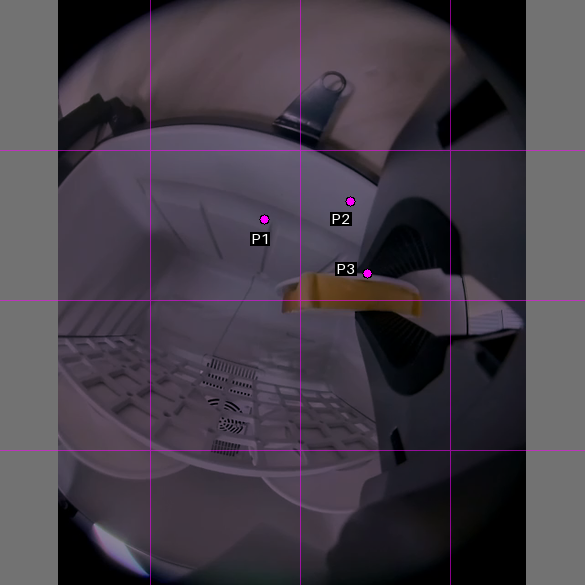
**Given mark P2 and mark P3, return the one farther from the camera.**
mark P3

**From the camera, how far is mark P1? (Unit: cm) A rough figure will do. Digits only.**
10

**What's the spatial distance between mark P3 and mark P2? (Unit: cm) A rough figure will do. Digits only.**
5

